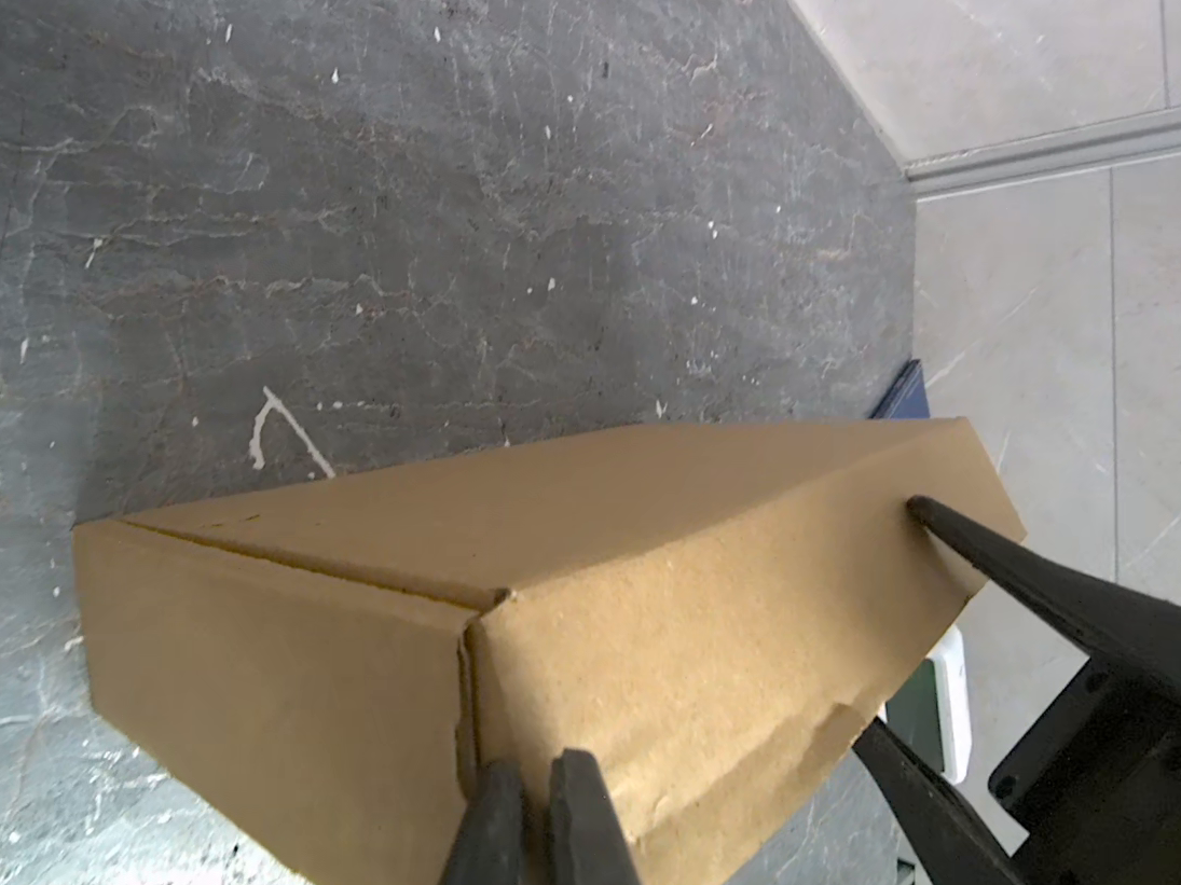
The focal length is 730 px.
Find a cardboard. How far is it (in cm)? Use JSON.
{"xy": [670, 597], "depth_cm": 11.8}
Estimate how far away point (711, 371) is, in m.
0.47
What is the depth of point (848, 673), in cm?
15.6
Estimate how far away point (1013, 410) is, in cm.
79.8
